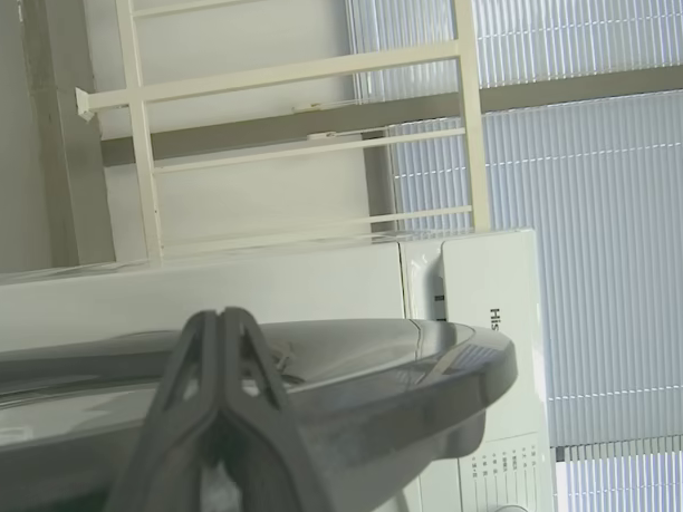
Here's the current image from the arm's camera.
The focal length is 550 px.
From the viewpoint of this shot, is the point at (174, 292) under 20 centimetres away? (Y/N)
N

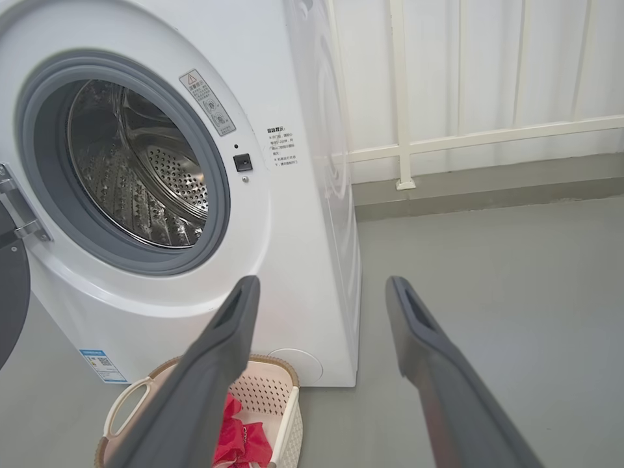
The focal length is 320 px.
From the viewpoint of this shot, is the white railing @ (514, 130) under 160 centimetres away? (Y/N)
Y

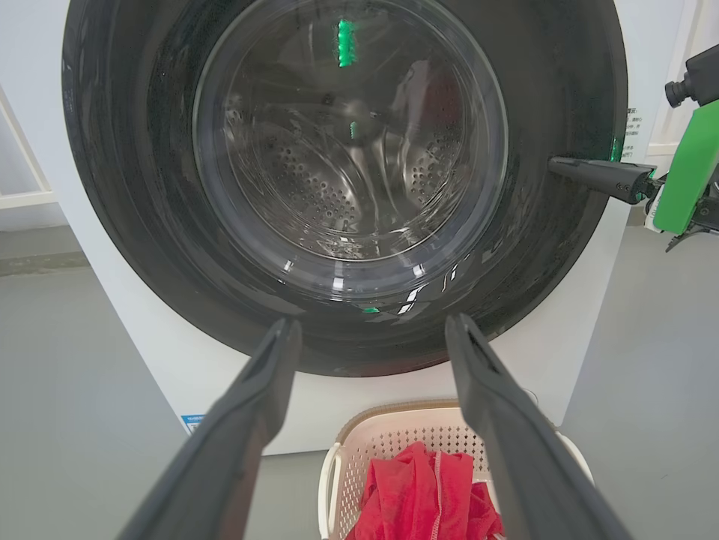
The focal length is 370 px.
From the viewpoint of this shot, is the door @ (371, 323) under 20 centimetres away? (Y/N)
N

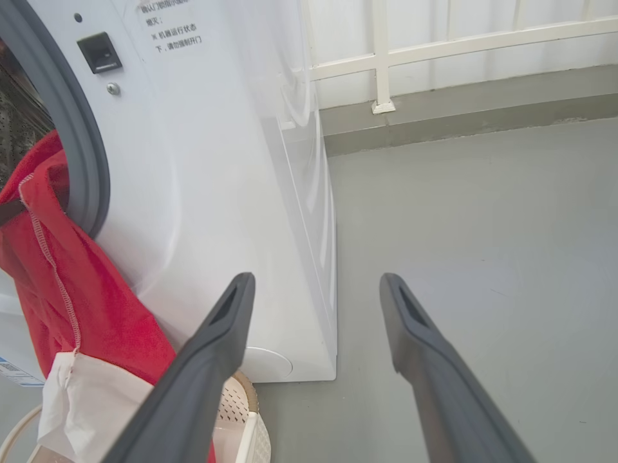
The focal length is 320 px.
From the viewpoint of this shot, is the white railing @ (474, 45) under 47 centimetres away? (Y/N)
N

